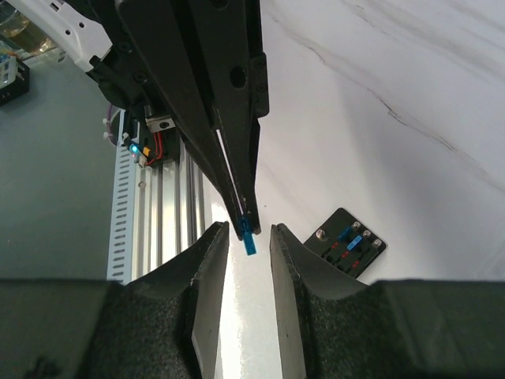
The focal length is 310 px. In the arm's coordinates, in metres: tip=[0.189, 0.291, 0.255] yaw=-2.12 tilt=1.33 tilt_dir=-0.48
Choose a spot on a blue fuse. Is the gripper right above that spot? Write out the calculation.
Blue fuse: pixel (249, 245)
Where the gripper would land: (250, 237)
Error right in the image: about -0.001 m
Error up in the image: about -0.004 m
Image right, in the arm's axes = (cos(yaw), sin(yaw)) = (cos(-2.12), sin(-2.12)) = (-0.522, -0.853)
Image up, in the arm's axes = (-sin(yaw), cos(yaw)) = (0.853, -0.522)
Move = error right * image right + error up * image up = -0.001 * (-0.522, -0.853) + (-0.004) * (0.853, -0.522) = (-0.003, 0.003) m
Goal = tip + move = (0.189, 0.291) + (-0.003, 0.003) = (0.186, 0.294) m
Length of the move = sqrt((-0.003)^2 + 0.003^2) = 0.004 m
Lined up (within 0.02 m)? 0.004 < 0.02, so yes
